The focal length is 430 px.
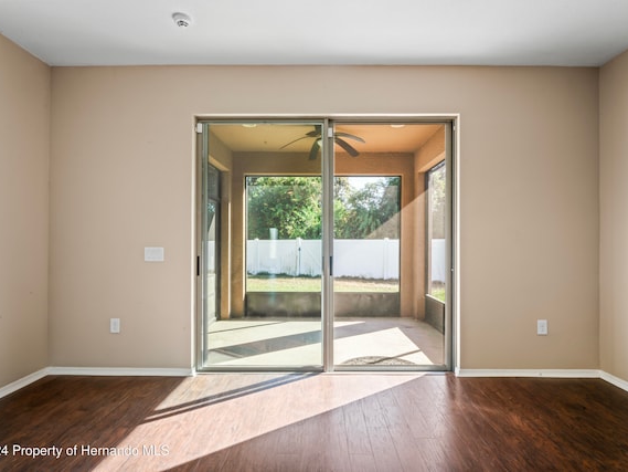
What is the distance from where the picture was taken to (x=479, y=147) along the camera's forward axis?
3.71 metres

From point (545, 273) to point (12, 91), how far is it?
4571 mm

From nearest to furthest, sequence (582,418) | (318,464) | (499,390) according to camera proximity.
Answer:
(318,464) → (582,418) → (499,390)

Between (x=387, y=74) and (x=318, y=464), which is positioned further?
(x=387, y=74)

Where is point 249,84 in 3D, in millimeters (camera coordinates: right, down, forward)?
(-556, -1314, 3758)

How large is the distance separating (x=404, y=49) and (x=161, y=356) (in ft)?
10.7

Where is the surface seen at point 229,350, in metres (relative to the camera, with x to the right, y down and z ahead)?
(-0.76, 1.02, 3.86)

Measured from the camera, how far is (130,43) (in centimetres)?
336

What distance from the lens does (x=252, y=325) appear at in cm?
387

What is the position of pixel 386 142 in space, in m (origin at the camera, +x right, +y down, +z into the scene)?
(0.65, -0.83, 3.83)

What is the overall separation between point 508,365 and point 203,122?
341 centimetres

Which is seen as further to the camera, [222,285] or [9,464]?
[222,285]

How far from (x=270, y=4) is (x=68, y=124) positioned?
7.11ft

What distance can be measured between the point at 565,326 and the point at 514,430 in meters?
1.43

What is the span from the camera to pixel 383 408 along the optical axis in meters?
3.02

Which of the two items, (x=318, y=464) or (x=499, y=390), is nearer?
(x=318, y=464)

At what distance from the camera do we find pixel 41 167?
3698 mm

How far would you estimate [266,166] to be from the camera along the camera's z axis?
384 cm

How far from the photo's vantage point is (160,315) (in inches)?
148

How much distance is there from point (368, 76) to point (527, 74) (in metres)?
1.38

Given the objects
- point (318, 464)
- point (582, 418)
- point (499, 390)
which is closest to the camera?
point (318, 464)

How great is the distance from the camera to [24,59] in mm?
3497

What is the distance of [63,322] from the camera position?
378 cm
